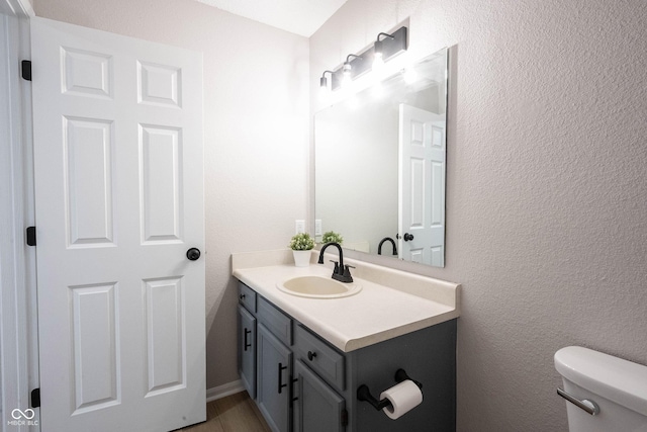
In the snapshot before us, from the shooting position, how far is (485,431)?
120 centimetres

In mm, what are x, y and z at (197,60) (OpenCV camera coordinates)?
(-675, -835, 1705)

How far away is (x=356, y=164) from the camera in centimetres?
189

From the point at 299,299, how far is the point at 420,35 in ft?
4.25

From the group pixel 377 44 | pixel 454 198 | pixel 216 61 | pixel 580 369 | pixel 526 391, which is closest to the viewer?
pixel 580 369

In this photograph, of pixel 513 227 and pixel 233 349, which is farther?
pixel 233 349

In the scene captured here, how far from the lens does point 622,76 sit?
2.77 ft

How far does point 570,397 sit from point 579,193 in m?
0.56

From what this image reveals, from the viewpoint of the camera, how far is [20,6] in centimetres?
130

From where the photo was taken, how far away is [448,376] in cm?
128

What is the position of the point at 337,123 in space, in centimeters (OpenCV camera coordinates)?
(9, -58, 201)

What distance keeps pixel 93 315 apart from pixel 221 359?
819 millimetres

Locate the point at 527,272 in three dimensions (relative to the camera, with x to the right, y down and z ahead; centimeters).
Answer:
(68, 19, 106)

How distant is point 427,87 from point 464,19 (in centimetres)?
27

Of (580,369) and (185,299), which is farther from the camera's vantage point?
(185,299)

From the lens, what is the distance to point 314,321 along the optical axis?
1.14m

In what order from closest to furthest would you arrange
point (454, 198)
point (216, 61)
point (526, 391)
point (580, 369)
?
point (580, 369) → point (526, 391) → point (454, 198) → point (216, 61)

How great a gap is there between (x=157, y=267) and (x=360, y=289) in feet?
3.44

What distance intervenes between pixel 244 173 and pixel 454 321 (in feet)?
4.88

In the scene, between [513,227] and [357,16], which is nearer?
[513,227]

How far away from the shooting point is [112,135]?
153 cm

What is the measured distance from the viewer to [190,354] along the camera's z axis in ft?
5.73

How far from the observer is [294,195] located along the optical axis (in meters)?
2.26
